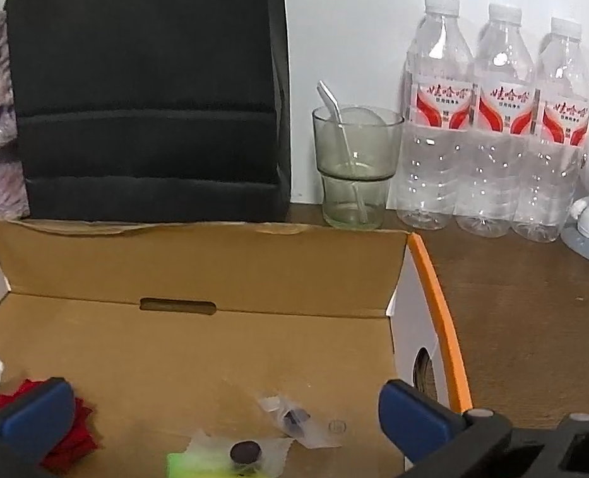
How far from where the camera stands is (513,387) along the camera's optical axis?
0.272m

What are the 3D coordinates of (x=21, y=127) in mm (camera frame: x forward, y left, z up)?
(382, 255, 111)

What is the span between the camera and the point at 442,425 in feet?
0.321

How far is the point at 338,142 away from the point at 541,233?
242 mm

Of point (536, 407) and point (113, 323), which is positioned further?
point (113, 323)

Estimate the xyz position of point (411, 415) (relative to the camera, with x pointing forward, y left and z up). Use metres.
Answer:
(0.113, -0.031, -0.045)

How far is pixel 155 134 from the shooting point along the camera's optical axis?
0.380 meters

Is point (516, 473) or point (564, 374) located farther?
point (564, 374)

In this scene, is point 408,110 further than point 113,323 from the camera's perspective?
Yes

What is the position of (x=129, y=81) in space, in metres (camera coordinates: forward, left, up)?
(0.361, 0.135, 0.135)

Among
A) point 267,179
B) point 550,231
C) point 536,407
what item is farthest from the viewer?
point 550,231

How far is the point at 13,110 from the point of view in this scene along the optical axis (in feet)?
1.359

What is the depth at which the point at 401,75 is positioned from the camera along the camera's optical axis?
44.1cm

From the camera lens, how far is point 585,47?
1.273 ft

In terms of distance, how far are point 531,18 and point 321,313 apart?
35.5cm

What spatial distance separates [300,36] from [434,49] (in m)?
0.131

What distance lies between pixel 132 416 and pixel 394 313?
181 millimetres

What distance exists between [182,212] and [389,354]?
0.718 ft

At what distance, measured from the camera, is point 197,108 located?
0.364m

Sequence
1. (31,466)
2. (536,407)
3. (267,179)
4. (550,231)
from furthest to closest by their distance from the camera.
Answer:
1. (550,231)
2. (267,179)
3. (536,407)
4. (31,466)

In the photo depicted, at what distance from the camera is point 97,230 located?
1.010 ft

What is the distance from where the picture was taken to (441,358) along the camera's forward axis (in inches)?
8.13

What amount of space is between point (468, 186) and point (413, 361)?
0.243 m
